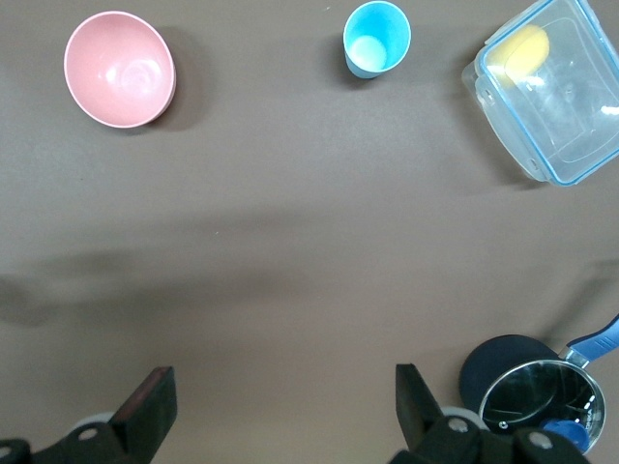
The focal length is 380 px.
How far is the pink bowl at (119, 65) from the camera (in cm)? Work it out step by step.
Actual size ≈ 13.2 cm
Opposite edges: (71, 93), (166, 46)
Apparent size = √((166 − 71)² + (93 − 46)²) = 106 px
Distance = focal length × actual size / apparent size = 380 × 13.2 / 106 = 47.3 cm
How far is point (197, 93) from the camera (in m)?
0.504
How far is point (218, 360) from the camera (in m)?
0.578
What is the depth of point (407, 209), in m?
0.534
